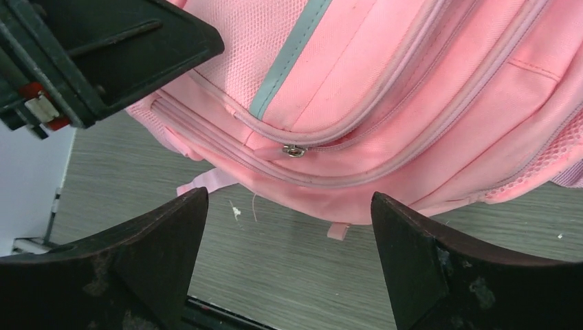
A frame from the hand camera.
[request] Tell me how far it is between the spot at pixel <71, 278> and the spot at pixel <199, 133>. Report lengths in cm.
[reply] Approx. 15.0 cm.
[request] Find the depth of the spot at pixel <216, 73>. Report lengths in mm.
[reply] Approx. 173 mm.
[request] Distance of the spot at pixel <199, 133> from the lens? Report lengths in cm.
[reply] Approx. 20.1 cm.
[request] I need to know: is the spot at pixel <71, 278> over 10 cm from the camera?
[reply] No.
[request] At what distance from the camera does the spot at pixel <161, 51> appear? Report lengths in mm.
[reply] Approx. 137 mm.
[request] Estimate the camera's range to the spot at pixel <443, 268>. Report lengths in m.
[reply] Approx. 0.080 m.
